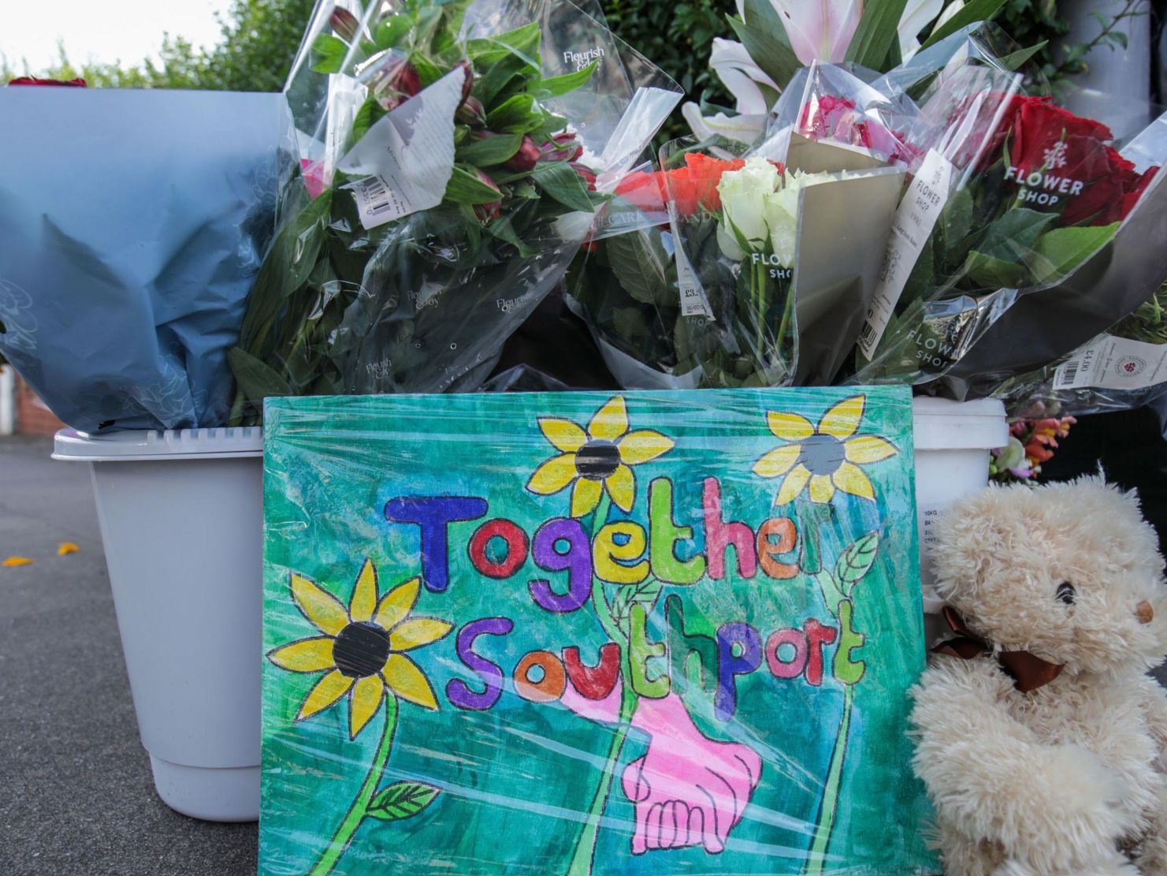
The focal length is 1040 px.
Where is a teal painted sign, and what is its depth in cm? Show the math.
Pixel: (588, 645)
Edges: (268, 669), (917, 621)
Size in the image = √((917 - 268)² + (669 - 621)²) = 651 px
True size ≈ 40.3 cm
Depth = focal length · true size / size in the image = 1040 · 40.3 / 651 = 64.4 cm
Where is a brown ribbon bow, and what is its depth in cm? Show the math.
Pixel: (1007, 658)
Edges: (942, 616), (1051, 681)
Size in the image = √((1051 - 942)² + (681 - 616)²) = 127 px
True size ≈ 8.0 cm
Depth = focal length · true size / size in the image = 1040 · 8.0 / 127 = 65.5 cm
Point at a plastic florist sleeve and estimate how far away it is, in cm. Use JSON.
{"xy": [94, 232], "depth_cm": 60.3}
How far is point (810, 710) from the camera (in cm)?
65.9
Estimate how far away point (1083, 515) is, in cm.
66.4
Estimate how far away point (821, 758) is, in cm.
65.6
